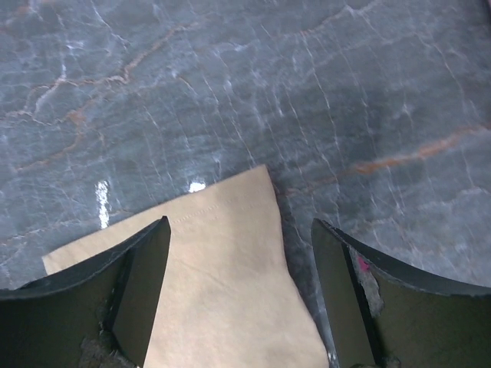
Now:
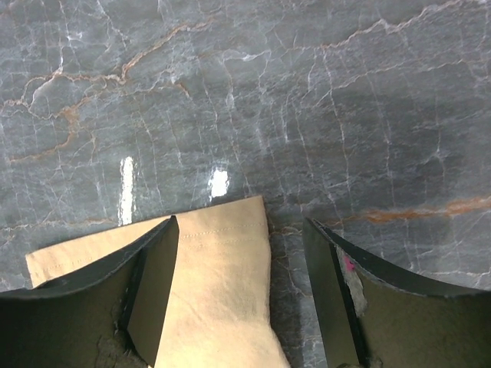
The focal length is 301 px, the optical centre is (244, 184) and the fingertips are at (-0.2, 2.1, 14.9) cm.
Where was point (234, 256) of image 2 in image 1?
[247, 221]
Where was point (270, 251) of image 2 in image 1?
[279, 210]
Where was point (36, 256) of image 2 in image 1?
[54, 256]
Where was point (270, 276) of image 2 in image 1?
[282, 232]
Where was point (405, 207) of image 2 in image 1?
[386, 156]
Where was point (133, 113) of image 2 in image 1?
[139, 108]
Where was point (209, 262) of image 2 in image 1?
[224, 232]
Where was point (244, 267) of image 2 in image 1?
[257, 229]
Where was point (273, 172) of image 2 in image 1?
[272, 143]
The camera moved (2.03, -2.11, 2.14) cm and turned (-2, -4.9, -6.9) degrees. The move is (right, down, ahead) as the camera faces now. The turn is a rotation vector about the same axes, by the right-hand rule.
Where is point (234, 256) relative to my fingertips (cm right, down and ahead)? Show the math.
In image 1: (247, 221)
Lens distortion: small
With the camera's turn undone = (247, 221) rotated by (2, 4.9, 6.9) degrees = (269, 212)
Parallax in y = 212 − 256 = -44 px
Pixels from centre = 212 − 184 = 28 px
Depth = (focal length × move down − pixels from centre × move ahead) / parallax = (301 × (-2.11) − 28 × 2.14) / (-44) = (-635.11 − 59.92) / (-44) = -695.03 / (-44) = 15.8 cm
Right of the camera = (x − centre x) × depth / focal length = (234 − 244) × 15.8 / 301 = -0.5 cm
Down from the camera = (y − centre y) × depth / focal length = (256 − 184) × 15.8 / 301 = 3.8 cm
From the fingertips = (right, down, depth) − fingertips = (-0.5, 3.8, 15.8) − (-0.2, 2.1, 14.9) = (-0.3, 1.7, 0.9) cm
Between the fingers? maybe
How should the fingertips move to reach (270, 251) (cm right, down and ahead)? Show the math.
In image 1: (279, 210)
Lens distortion: small
With the camera's turn undone = (279, 210) rotated by (2, 4.9, 6.9) degrees = (302, 205)
Parallax in y = 205 − 251 = -46 px
Pixels from centre = 205 − 184 = 21 px
Depth = (focal length × move down − pixels from centre × move ahead) / parallax = (301 × (-2.11) − 21 × 2.14) / (-46) = (-635.11 − 44.94) / (-46) = -680.05 / (-46) = 14.8 cm
Right of the camera = (x − centre x) × depth / focal length = (270 − 244) × 14.8 / 301 = 1.3 cm
Down from the camera = (y − centre y) × depth / focal length = (251 − 184) × 14.8 / 301 = 3.3 cm
From the fingertips = (right, down, depth) − fingertips = (1.3, 3.3, 14.8) − (-0.2, 2.1, 14.9) = (1.5, 1.2, -0.1) cm
Between the fingers? yes
